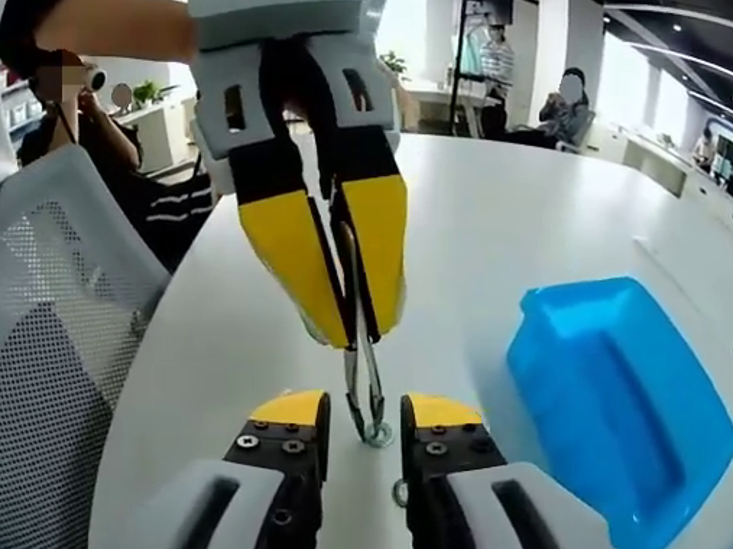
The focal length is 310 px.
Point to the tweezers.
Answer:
(363, 380)

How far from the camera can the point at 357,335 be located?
0.088 meters

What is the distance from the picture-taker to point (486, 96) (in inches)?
72.42

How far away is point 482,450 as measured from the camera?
2.67 inches

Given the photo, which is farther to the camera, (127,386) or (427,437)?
(127,386)

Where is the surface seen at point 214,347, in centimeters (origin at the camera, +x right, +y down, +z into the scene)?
(-10.1, 5.0, 18.2)

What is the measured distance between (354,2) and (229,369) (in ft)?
0.676

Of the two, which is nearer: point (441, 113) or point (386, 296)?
point (386, 296)

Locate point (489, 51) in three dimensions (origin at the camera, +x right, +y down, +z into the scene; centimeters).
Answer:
(76.4, -136.5, 139.7)

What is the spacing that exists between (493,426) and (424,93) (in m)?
2.166

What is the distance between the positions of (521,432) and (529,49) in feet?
15.249

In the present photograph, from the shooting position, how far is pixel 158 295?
0.733 ft

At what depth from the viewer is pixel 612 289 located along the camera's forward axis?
0.169 metres

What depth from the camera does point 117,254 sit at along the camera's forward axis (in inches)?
7.47

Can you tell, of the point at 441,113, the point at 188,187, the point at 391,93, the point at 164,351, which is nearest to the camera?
the point at 391,93

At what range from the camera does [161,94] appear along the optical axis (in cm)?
259.2

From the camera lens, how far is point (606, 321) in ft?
0.604

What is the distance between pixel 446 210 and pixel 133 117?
10.849 ft
